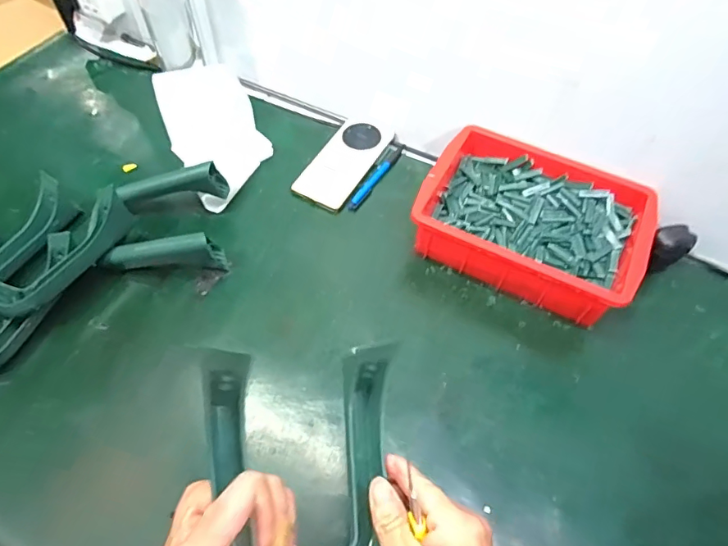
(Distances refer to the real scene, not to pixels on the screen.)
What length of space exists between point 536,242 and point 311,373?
1.007ft

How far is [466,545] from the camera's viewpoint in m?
0.274

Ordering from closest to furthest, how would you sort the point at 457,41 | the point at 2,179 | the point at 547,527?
the point at 547,527 < the point at 2,179 < the point at 457,41

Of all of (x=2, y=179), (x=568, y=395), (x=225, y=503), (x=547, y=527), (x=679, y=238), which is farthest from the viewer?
(x=2, y=179)

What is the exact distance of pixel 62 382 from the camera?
0.492 metres

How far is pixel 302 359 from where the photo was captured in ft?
1.669

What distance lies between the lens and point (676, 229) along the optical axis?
0.543m

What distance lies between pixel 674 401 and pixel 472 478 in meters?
0.241

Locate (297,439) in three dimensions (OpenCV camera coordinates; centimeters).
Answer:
(-6.5, 16.1, 46.1)

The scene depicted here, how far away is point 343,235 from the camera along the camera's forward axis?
0.598 m

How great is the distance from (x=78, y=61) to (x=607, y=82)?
80.8 cm

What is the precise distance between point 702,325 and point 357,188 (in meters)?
0.444

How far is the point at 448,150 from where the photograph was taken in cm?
58.3

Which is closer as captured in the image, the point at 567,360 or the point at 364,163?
the point at 567,360

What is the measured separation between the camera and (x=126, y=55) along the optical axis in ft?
2.579

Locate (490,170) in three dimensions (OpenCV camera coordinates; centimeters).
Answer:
(16.5, -13.3, 61.6)

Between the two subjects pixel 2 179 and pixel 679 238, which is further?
pixel 2 179

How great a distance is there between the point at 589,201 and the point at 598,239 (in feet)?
0.175

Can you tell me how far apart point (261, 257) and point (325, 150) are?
0.624 ft

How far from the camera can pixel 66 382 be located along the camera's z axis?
0.491 m

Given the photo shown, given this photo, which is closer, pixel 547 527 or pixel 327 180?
pixel 547 527

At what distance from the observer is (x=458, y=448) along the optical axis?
1.514 feet

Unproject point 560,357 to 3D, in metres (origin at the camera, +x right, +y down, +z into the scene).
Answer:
(0.213, 0.092, 0.514)
